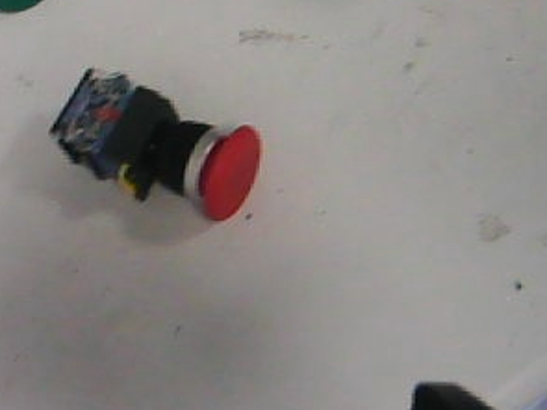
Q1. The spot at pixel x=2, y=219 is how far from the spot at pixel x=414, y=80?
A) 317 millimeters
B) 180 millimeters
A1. B

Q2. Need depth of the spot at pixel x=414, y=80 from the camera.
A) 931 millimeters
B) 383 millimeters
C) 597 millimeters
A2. B

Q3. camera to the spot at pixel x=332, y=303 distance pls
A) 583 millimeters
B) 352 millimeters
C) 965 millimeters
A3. B

